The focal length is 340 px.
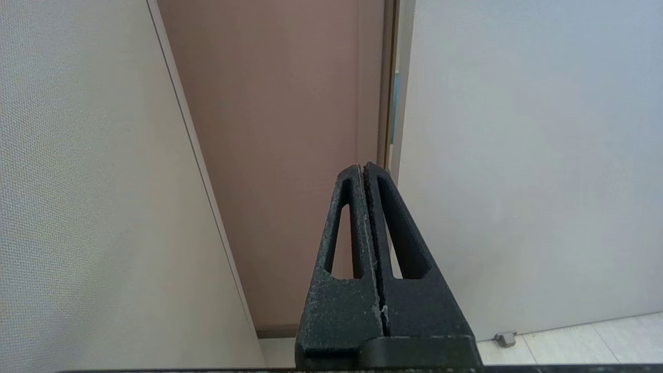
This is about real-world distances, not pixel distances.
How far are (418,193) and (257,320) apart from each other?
573 mm

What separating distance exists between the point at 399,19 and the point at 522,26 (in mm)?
148

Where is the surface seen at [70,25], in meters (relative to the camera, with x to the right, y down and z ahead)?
(-0.188, -0.119, 0.241)

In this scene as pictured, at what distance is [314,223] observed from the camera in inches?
27.06

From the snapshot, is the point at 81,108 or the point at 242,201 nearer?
the point at 81,108

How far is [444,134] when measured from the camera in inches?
18.75

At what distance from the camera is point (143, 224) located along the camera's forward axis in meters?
0.32

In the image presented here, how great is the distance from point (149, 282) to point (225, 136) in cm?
30.5

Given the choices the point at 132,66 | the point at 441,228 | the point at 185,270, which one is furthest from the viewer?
the point at 441,228

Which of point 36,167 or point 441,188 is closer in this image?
point 36,167

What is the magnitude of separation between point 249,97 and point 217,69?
62mm

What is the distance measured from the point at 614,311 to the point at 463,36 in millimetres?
816

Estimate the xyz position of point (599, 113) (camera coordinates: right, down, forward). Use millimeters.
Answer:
(385, -110, 475)

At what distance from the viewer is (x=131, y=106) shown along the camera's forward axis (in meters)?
0.31

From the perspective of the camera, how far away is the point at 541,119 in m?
0.47

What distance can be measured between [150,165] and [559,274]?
30.35 inches

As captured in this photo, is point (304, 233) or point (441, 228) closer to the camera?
point (441, 228)

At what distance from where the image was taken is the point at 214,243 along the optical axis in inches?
20.03

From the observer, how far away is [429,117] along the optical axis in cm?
45.9

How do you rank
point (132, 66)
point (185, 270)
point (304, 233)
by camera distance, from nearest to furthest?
point (132, 66), point (185, 270), point (304, 233)

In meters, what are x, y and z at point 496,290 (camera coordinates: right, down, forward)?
(0.349, 0.210, 0.698)

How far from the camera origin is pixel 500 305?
732 millimetres

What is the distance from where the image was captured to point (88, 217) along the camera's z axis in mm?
247
